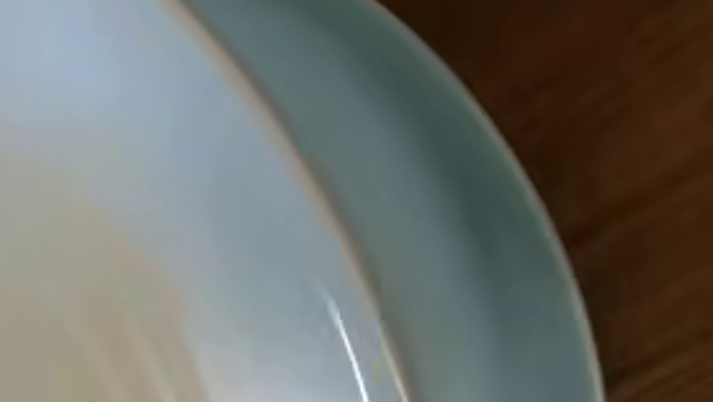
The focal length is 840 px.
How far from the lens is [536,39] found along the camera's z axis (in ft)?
0.48

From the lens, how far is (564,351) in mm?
146

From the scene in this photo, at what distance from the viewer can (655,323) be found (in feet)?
0.48

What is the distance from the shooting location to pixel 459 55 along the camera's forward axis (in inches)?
5.91

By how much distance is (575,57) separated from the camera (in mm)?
146

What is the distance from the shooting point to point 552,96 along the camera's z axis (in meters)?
0.15

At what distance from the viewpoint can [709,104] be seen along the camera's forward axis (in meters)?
0.14

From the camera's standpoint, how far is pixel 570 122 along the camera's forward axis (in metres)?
0.15

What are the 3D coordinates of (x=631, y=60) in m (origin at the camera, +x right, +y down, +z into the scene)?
(0.048, -0.024, 0.144)

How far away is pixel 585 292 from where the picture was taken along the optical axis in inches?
5.88
